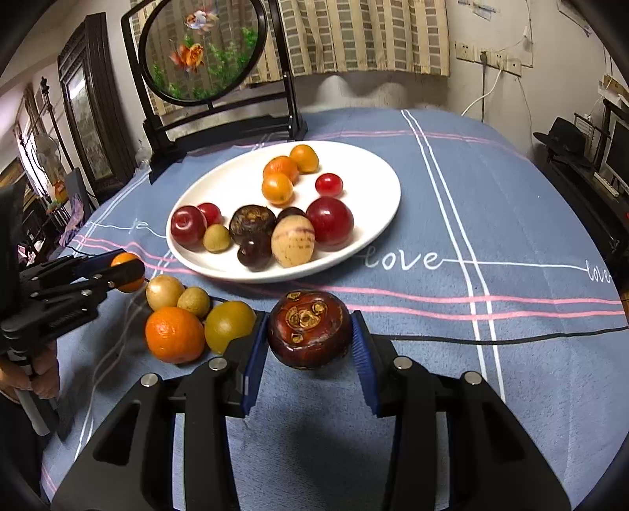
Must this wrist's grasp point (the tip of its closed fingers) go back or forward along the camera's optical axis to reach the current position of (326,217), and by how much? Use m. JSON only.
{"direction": "forward", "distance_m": 0.054}

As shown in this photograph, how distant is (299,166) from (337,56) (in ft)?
2.489

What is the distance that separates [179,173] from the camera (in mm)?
417

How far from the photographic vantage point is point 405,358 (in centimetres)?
7.8

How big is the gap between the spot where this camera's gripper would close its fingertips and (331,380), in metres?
0.042

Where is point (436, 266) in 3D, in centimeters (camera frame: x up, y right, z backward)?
(-0.8, 10.0, -17.5)

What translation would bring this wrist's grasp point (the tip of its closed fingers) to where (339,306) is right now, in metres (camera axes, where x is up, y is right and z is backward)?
(0.013, 0.012, 0.015)

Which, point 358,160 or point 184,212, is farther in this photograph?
point 358,160

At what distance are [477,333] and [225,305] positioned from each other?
0.563ft

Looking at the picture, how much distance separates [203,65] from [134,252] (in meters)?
0.376

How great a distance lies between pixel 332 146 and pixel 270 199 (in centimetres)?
12.7

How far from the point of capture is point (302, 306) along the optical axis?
11.2 cm

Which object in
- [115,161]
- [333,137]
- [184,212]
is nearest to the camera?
[184,212]

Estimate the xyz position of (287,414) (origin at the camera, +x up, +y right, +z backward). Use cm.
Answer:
(-9.5, -1.5, -12.3)

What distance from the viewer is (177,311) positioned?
14.6 cm

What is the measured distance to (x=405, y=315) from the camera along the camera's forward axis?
15.4cm

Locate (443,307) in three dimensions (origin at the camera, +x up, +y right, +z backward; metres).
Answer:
(-0.036, 0.093, -0.150)

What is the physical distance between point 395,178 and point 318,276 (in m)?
0.128

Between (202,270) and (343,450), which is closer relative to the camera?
(343,450)

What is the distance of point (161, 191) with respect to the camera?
38.4 centimetres

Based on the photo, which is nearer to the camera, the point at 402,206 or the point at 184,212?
the point at 184,212

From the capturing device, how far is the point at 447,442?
0.090 m

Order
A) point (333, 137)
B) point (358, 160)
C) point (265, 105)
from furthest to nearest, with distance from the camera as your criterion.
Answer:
point (265, 105) > point (333, 137) > point (358, 160)

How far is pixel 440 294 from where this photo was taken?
0.157 m

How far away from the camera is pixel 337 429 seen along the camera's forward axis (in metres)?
0.112

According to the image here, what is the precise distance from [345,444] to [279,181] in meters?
0.241

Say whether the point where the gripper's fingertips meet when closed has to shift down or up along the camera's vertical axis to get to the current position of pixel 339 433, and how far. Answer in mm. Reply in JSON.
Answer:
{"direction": "down", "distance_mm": 65}
